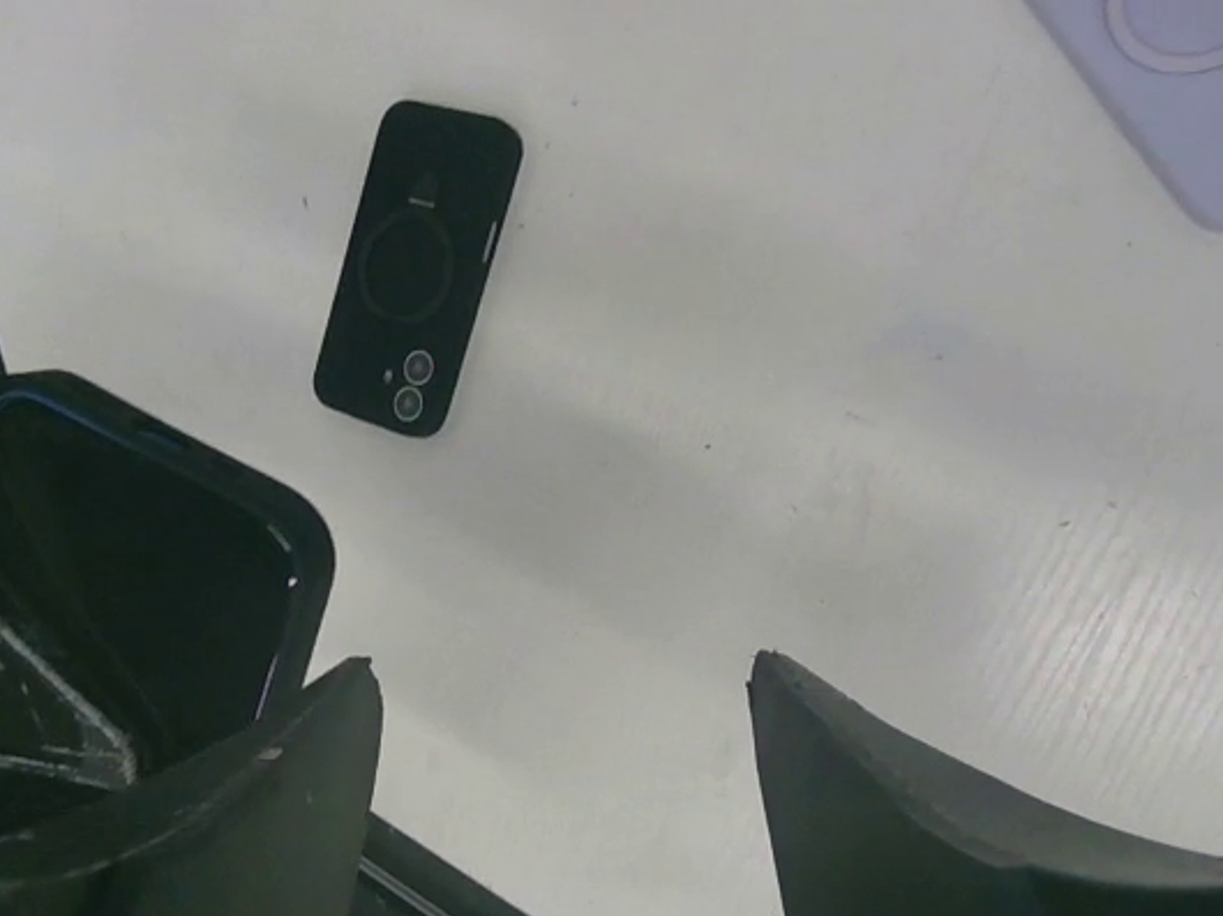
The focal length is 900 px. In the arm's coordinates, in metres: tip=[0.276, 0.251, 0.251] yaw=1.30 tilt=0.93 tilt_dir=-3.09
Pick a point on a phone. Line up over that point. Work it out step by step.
Phone: pixel (444, 167)
Going straight down, the gripper lands at: (800, 598)
Gap right in the image ≈ -0.159 m
Gap up in the image ≈ 0.196 m
Image right, in the arm's axes = (cos(yaw), sin(yaw)) = (cos(1.30), sin(1.30)) = (0.267, 0.964)
Image up, in the arm's axes = (-sin(yaw), cos(yaw)) = (-0.964, 0.267)
Move = gap right × image right + gap up × image up = -0.159 × (0.267, 0.964) + 0.196 × (-0.964, 0.267) = (-0.231, -0.101) m
New position = tip + move = (0.276, 0.251) + (-0.231, -0.101) = (0.045, 0.150) m
Length of the move = √((-0.231)² + (-0.101)²) = 0.252 m
Already lined up (within 0.02 m)? 0.252 ≥ 0.02, so no
